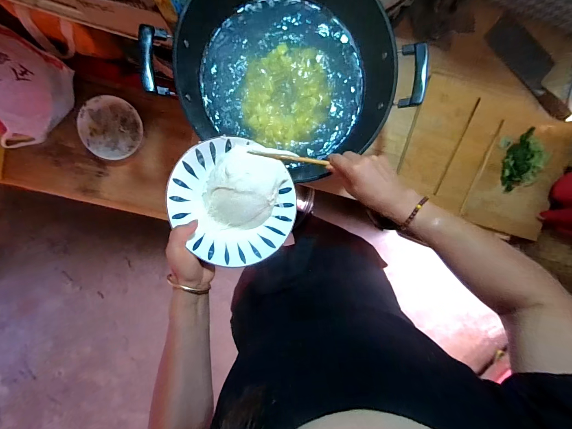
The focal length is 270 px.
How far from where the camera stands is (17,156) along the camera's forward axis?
0.86m

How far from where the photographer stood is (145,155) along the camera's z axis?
87.4 cm

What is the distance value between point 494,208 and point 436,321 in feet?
4.00

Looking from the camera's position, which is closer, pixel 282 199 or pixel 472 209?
pixel 282 199

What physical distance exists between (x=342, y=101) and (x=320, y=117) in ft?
0.18

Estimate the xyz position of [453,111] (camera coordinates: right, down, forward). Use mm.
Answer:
(438, -269, 702)

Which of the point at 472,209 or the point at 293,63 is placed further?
the point at 472,209

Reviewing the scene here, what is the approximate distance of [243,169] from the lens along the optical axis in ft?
1.33

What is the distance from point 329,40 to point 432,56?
1.132 ft

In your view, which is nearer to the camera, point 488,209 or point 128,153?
point 488,209

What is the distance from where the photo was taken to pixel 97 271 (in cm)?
146.2

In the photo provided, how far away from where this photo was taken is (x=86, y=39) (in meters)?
0.73

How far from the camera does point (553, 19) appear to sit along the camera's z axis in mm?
691

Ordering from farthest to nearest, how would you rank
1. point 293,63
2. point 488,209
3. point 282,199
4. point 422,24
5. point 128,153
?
point 128,153 → point 488,209 → point 422,24 → point 293,63 → point 282,199

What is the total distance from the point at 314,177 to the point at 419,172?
1.258 ft

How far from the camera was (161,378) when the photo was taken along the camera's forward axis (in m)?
0.36

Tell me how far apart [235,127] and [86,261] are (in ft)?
4.62

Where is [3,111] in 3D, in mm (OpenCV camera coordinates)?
(-714, -262, 679)

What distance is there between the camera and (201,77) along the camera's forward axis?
1.673 feet

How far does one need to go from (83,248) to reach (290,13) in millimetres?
1541

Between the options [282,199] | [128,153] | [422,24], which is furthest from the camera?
[128,153]

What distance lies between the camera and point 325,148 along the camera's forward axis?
21.82 inches

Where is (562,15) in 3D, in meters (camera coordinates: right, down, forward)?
(0.694, -0.502, 0.676)
